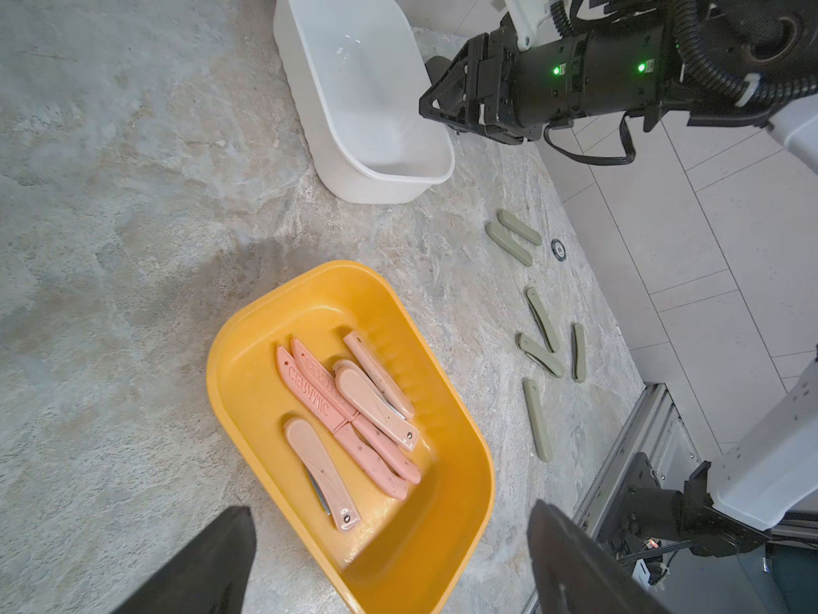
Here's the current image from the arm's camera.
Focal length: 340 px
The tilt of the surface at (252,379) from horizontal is 3 degrees.
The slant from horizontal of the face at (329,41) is 1 degree.
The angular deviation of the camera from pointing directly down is 40 degrees.
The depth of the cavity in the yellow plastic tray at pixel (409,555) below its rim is 6.1 centimeters.
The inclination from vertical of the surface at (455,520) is 12 degrees.
